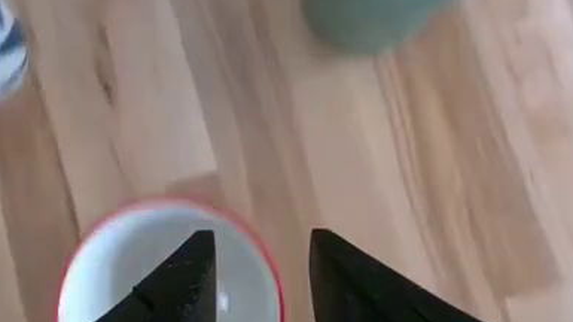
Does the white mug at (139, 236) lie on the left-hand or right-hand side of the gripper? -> Should be left.
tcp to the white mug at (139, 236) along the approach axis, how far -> 61 millimeters from the fingertips.
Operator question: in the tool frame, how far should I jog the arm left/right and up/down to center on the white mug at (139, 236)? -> It's 41 millimeters to the left and 30 millimeters down.
